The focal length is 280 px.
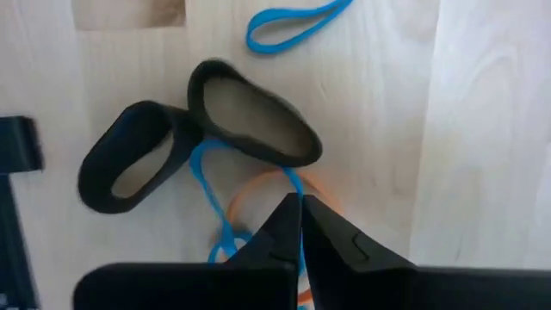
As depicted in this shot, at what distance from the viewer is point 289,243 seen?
2.62 inches

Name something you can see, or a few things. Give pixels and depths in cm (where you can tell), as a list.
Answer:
- orange rubber band (245,194)
- wooden table (482,129): 10.7 cm
- thin blue rubber band (207,184)

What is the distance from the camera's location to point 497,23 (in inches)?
3.90

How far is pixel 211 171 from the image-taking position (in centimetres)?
12.1

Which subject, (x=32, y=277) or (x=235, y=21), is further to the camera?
(x=32, y=277)

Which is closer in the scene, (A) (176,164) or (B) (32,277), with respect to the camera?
(A) (176,164)

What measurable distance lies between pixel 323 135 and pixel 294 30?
4.2 centimetres

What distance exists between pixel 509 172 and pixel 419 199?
3.6 centimetres

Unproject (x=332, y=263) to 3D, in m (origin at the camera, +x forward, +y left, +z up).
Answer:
(0.068, -0.013, -0.026)

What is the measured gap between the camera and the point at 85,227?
5.21 inches

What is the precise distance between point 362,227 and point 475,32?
0.282 ft

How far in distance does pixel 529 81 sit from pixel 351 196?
0.255 feet

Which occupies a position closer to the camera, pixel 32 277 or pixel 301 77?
pixel 301 77

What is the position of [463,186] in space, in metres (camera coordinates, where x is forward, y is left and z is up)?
(0.113, -0.076, -0.012)

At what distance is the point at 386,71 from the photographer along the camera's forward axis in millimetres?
106

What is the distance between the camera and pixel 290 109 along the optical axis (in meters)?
0.110

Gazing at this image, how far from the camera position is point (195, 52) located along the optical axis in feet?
0.361

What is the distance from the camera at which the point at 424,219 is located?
0.117m
